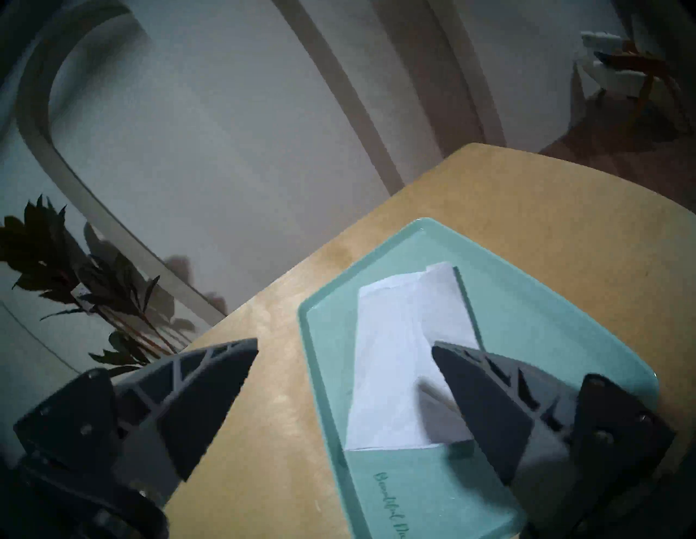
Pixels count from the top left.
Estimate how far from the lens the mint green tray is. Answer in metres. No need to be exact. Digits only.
0.16
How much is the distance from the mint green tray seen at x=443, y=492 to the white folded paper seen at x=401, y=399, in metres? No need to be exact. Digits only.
0.08
